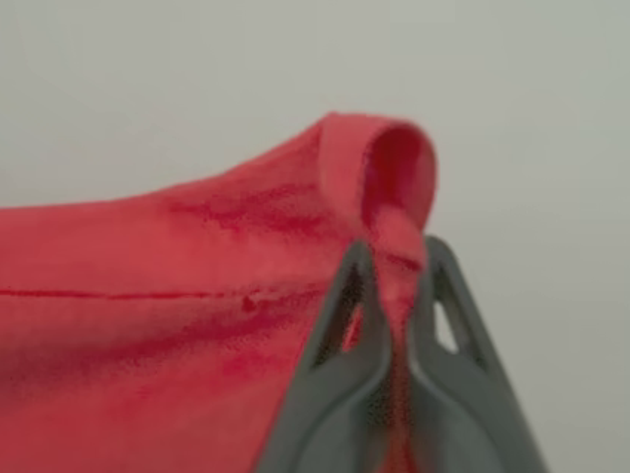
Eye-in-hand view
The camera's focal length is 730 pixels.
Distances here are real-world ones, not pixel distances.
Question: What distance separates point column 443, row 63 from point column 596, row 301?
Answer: 130 millimetres.

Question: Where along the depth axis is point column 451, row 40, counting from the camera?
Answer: 298 millimetres.

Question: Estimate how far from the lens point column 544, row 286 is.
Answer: 328 millimetres.

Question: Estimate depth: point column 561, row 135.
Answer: 301 millimetres.

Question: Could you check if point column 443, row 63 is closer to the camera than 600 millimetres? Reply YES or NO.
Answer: YES.

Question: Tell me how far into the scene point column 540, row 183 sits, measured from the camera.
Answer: 311 millimetres.

